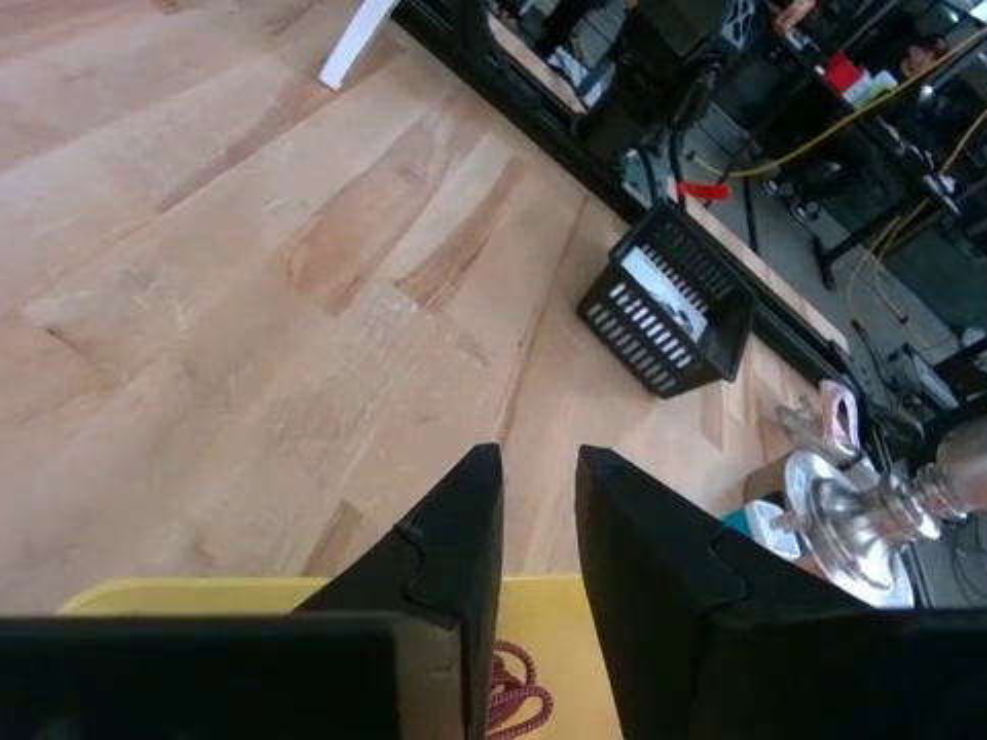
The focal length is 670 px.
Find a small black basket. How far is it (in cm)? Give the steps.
Pixel: (677, 360)
Endpoints: (614, 246), (736, 368)
Size in the image = √((736 − 614)² + (368 − 246)²) = 173 px
True size ≈ 11.3 cm
Depth = focal length × true size ÷ size in the image = 670 × 11.3 ÷ 173 = 43.8 cm
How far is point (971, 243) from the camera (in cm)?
361.2
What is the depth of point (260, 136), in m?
0.36
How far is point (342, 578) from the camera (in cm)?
6.5
